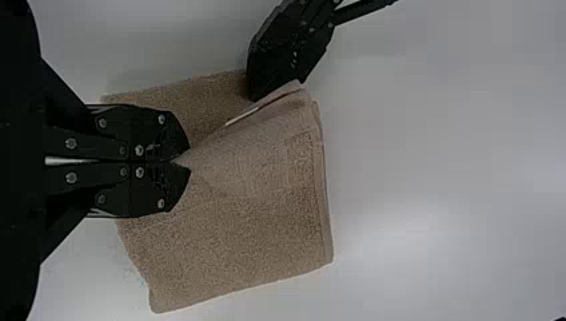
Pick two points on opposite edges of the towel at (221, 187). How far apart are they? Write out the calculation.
True size ≈ 20.9 cm
Edge pixels: (200, 78), (242, 289)
Size in the image = √((242 − 200)² + (289 − 78)²) = 215 px
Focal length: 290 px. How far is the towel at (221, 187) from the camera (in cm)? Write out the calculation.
Depth = focal length × true size / size in the image = 290 × 20.9 / 215 = 28.2 cm
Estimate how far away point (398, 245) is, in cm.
37.0
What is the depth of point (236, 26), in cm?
26.4
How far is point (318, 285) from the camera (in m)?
0.352
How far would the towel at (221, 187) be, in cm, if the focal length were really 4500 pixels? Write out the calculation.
Depth = focal length × true size / size in the image = 4500 × 20.9 / 215 = 437.4 cm
